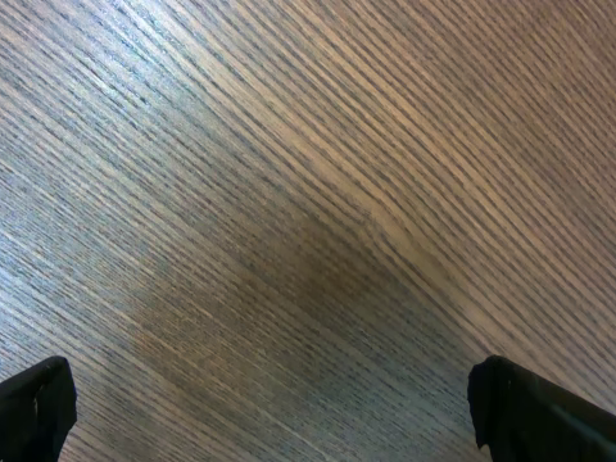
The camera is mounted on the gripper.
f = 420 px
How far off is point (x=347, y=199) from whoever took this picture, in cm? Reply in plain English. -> From where the picture was taken, point (x=347, y=199) is about 12 cm away.
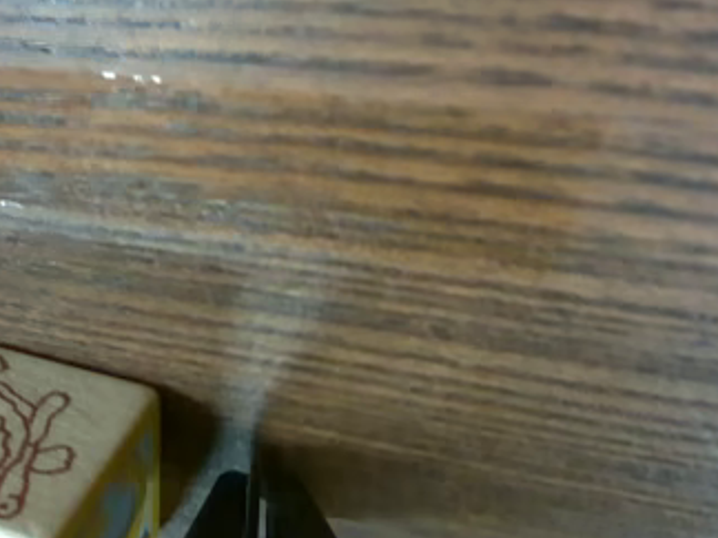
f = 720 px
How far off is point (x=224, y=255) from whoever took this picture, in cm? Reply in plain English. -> From where the picture was taken, point (x=224, y=255) is about 8 cm away.
